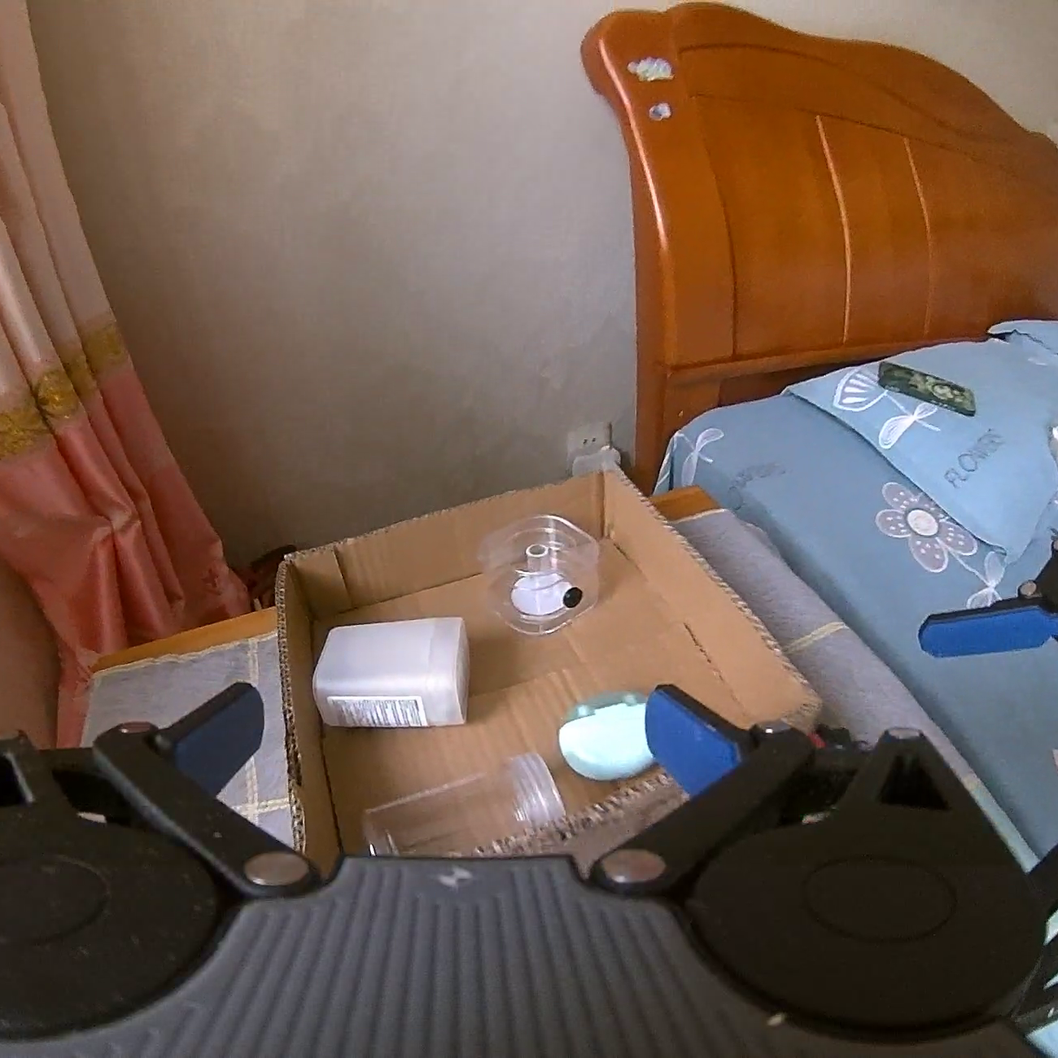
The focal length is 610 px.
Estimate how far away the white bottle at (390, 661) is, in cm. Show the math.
True size ~ 6.2 cm
Endpoints: (390, 622), (390, 726)
Size in the image = 726 - 622 = 104 px
Distance = focal length * true size / size in the image = 610 * 6.2 / 104 = 36.4 cm
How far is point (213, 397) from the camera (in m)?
0.847
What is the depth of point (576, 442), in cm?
105.8
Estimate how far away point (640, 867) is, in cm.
5.7
